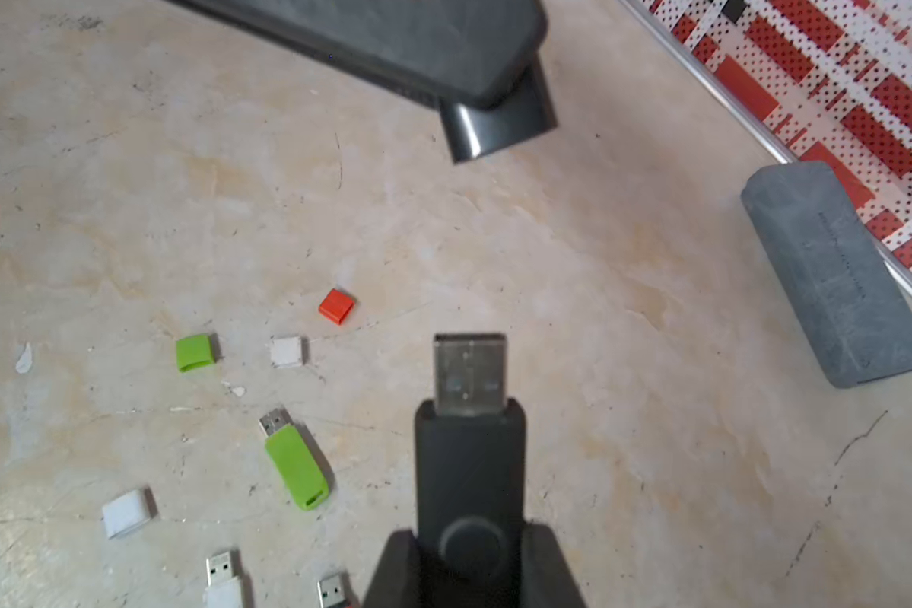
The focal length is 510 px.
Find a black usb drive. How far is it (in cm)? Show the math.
Location: (468, 422)
Edges: (416, 482), (523, 482)
Span in pixels = 523 - 416 = 107 px
Real span: about 1.8 cm
Depth = focal length * real span / span in pixels = 510 * 1.8 / 107 = 8.6 cm
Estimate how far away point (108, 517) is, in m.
0.26
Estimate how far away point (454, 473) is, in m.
0.09
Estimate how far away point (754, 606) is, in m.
0.30
